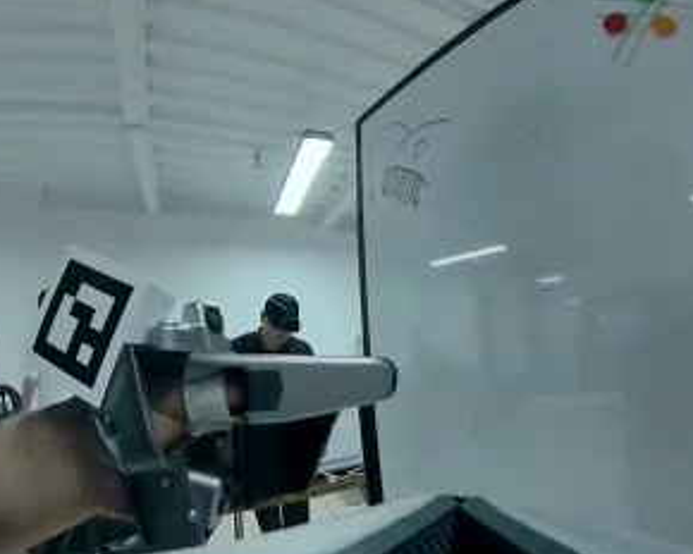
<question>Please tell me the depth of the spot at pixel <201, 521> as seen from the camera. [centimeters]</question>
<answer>17.1</answer>
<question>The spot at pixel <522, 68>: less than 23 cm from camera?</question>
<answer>No</answer>
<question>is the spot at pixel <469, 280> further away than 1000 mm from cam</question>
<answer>No</answer>
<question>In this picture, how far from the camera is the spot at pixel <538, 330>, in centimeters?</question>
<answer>38.5</answer>
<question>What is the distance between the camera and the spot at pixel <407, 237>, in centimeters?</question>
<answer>62.8</answer>
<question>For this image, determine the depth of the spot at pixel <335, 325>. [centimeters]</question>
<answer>384.7</answer>
